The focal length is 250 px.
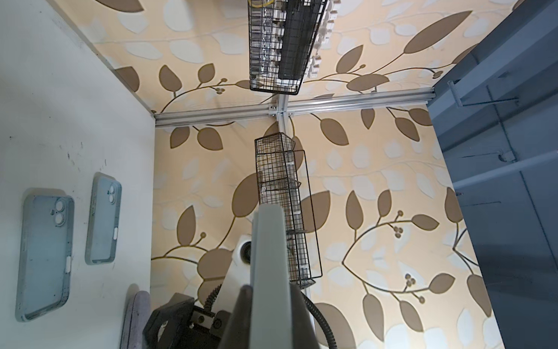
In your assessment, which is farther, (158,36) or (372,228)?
(372,228)

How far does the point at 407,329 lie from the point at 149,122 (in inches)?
35.59

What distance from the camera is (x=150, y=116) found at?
0.733 meters

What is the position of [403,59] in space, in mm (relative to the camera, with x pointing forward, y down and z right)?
(700, -304, 350)

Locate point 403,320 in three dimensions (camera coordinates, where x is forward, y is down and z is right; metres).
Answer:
(0.733, 0.372, 0.341)

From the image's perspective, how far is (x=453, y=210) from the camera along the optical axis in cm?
81.6

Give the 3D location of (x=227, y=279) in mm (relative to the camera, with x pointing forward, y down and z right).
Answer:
(267, 101, -54)

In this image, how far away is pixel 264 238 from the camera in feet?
0.291

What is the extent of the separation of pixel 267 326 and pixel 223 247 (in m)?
0.728

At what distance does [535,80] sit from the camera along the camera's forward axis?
2388 millimetres

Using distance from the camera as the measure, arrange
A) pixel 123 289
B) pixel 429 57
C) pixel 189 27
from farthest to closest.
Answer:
pixel 429 57, pixel 123 289, pixel 189 27

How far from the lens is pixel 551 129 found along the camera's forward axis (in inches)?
92.10

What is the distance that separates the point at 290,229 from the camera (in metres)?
0.731

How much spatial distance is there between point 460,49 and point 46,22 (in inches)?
36.66

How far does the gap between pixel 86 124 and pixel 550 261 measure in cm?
358.3

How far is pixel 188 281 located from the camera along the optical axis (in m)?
0.734

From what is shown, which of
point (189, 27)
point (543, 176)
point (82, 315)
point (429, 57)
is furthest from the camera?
point (543, 176)

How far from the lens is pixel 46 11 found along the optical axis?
1.207 ft

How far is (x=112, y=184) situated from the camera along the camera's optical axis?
1.673 ft

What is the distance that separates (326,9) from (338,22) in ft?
0.872

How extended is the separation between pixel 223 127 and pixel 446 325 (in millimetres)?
850

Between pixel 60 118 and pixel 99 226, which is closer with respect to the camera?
pixel 60 118

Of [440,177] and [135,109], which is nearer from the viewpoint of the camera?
[135,109]
